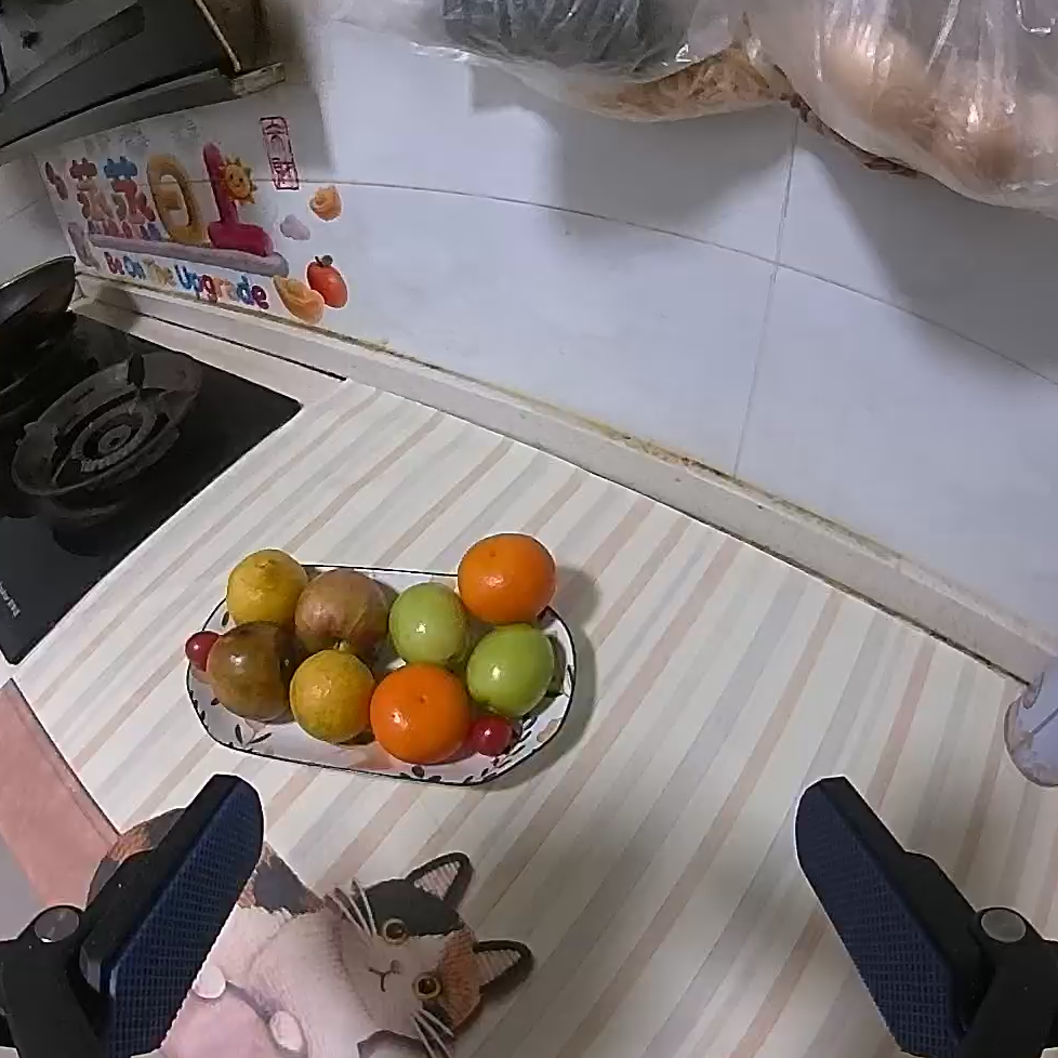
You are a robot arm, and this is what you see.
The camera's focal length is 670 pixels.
**For the small orange @ x=504, y=573, is its width over 3 centimeters? (yes/no)**
yes

**How far is it from the oval patterned plate @ x=281, y=739 over to the small orange @ x=504, y=573, in cm?**
approx. 18.8 centimeters

**how far away is the small orange @ x=504, y=573 from the camera in this shot
(in cm)**
approx. 42.2 centimeters

